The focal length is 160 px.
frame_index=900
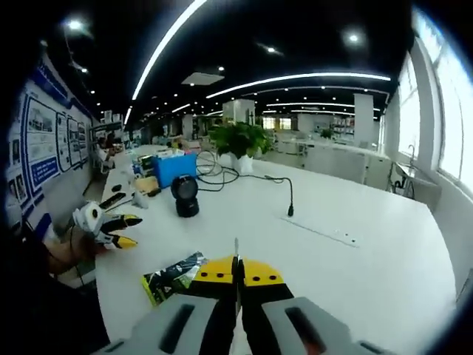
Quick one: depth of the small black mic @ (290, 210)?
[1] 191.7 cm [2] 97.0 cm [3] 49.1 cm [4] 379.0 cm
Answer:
[3] 49.1 cm
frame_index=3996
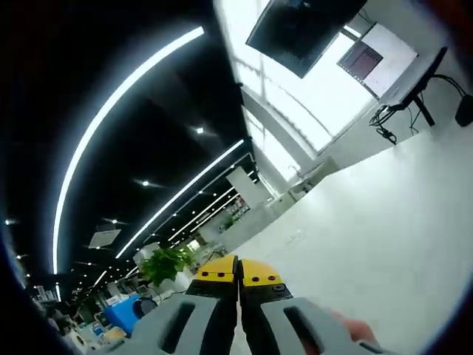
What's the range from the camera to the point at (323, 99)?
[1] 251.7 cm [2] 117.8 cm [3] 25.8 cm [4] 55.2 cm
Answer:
[2] 117.8 cm
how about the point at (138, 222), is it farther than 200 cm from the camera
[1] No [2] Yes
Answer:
[2] Yes
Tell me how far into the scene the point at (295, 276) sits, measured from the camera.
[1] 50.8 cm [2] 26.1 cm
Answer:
[2] 26.1 cm
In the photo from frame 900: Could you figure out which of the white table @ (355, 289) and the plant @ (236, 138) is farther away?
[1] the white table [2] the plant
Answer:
[2] the plant
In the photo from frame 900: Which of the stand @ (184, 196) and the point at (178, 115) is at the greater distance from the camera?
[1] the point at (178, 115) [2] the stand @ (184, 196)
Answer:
[1] the point at (178, 115)
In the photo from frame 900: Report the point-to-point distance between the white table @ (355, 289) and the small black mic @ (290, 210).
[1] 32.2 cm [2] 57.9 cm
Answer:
[1] 32.2 cm
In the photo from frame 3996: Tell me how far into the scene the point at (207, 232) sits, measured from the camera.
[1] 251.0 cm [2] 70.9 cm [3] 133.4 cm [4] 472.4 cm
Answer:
[4] 472.4 cm
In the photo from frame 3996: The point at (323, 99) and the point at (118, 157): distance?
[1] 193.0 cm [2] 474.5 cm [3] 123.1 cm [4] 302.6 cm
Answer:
[4] 302.6 cm
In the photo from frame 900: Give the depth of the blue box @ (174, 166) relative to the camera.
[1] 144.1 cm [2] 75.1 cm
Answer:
[2] 75.1 cm
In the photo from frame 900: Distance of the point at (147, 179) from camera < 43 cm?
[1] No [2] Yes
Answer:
[1] No
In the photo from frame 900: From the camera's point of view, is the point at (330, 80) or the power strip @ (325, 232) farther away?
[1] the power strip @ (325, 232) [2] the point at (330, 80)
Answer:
[2] the point at (330, 80)
